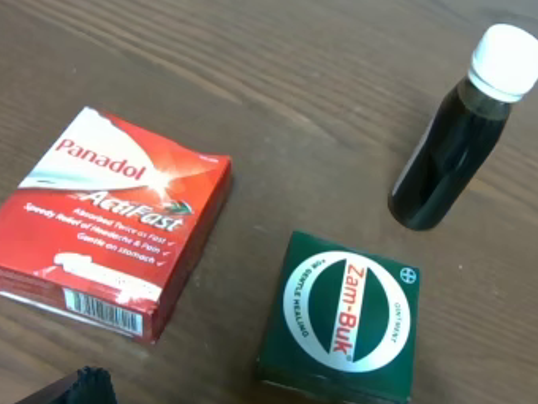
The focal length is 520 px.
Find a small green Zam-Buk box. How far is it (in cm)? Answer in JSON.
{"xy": [337, 346], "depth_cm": 20.5}
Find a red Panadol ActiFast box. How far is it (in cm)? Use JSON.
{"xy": [84, 249], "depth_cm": 19.4}
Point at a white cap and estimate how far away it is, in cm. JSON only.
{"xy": [510, 56], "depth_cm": 21.8}
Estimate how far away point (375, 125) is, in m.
0.332
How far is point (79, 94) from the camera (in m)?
0.277
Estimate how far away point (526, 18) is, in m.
0.496
